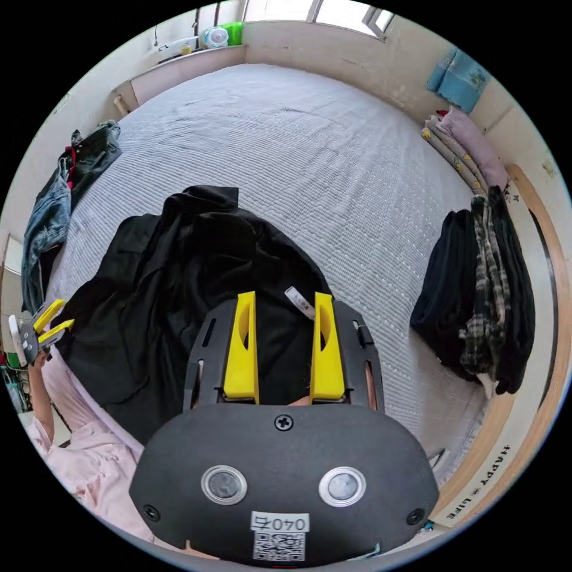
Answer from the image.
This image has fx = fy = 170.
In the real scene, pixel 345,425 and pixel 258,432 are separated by 0.03 metres, point to point.
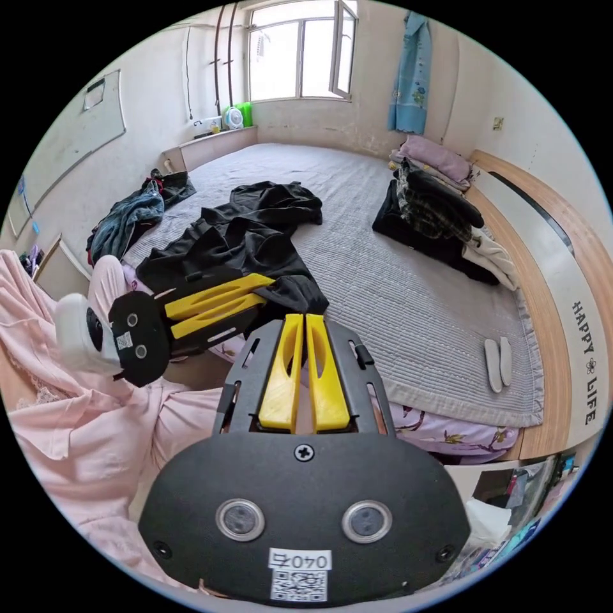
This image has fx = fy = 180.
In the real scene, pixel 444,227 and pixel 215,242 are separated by 0.78 metres, point to point.
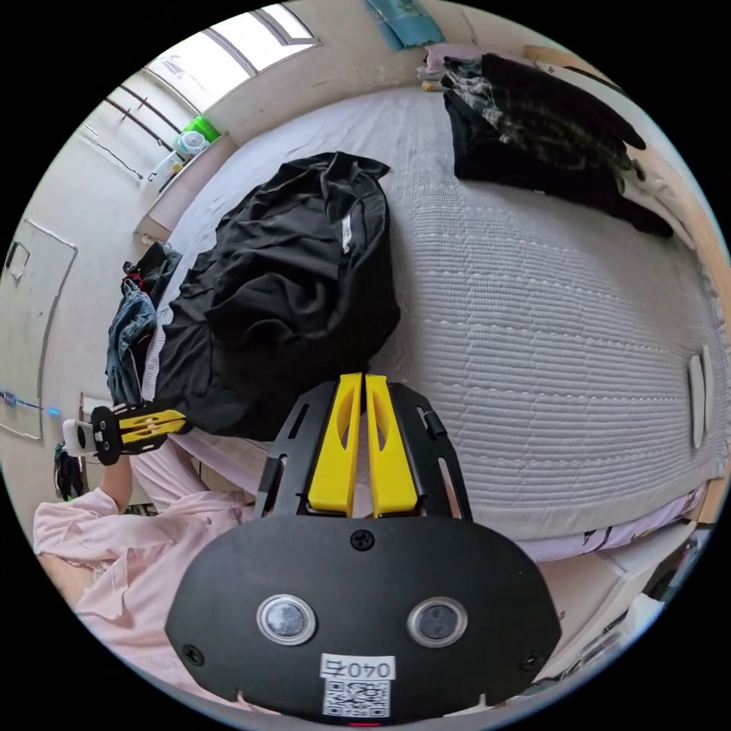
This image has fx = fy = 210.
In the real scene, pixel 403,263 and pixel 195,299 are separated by 0.56 metres, point to point.
